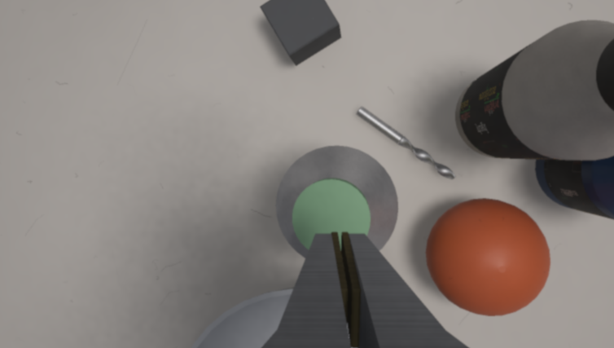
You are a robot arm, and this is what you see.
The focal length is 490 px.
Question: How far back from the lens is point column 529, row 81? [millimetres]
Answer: I'd say 189 millimetres.

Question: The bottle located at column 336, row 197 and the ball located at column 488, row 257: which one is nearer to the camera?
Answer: The bottle is nearer.

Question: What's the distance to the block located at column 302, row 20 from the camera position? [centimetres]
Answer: Looks like 29.0 centimetres.

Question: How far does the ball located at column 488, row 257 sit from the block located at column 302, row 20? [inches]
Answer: They're about 6.7 inches apart.

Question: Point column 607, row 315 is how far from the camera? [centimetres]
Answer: Its depth is about 31.2 centimetres.

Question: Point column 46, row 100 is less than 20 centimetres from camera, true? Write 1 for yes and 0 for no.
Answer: 0

